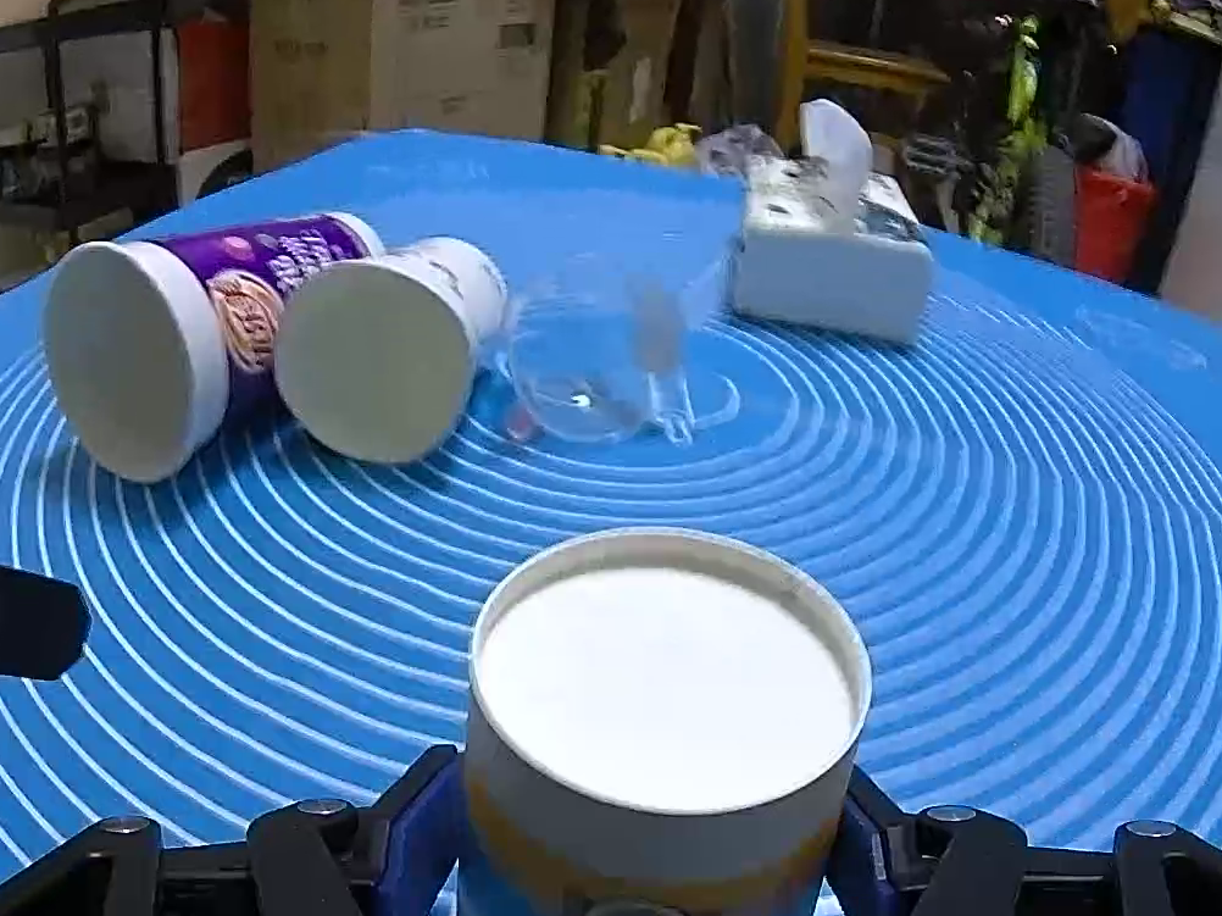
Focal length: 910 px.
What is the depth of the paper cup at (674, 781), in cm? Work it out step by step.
True size ≈ 4.3 cm
Endpoints: (463, 763), (843, 796)
Apparent size = √((843 - 463)² + (796 - 763)²) = 381 px
Depth = focal length · true size / apparent size = 910 · 4.3 / 381 = 10.3 cm
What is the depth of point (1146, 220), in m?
1.754
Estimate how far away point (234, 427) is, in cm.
29.9
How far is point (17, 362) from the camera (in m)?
0.329
